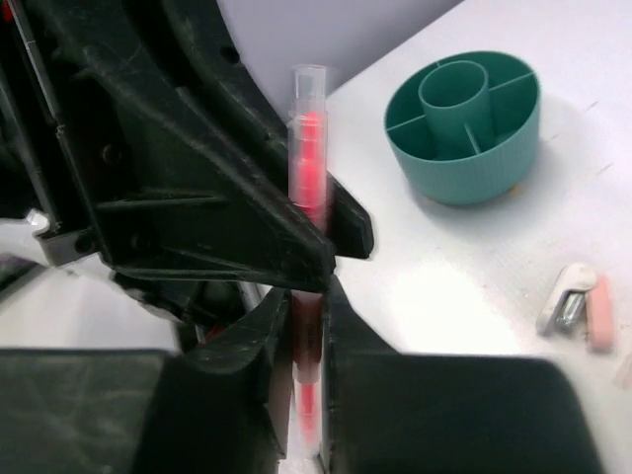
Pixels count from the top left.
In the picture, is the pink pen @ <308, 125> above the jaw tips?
Yes.
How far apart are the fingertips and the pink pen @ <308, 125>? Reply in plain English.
6.7 cm.
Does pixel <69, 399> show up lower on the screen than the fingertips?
Yes.
